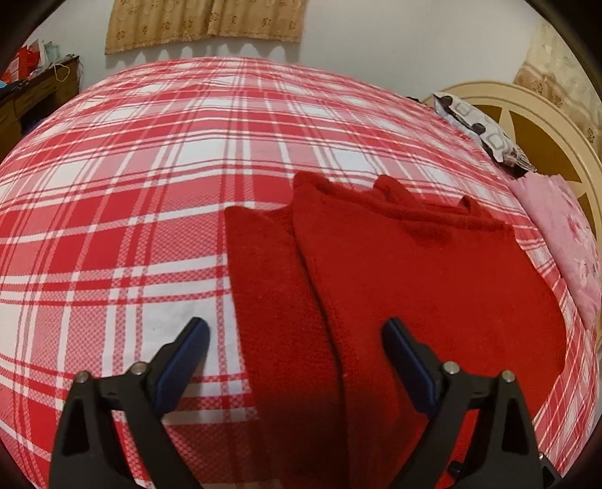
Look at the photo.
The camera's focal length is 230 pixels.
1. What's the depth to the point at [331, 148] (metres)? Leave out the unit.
0.24
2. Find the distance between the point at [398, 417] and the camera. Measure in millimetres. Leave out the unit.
84
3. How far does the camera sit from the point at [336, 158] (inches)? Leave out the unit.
9
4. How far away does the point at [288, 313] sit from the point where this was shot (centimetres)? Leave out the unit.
10
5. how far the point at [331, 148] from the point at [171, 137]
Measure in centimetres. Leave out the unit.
17
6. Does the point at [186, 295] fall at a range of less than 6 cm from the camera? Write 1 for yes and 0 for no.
0
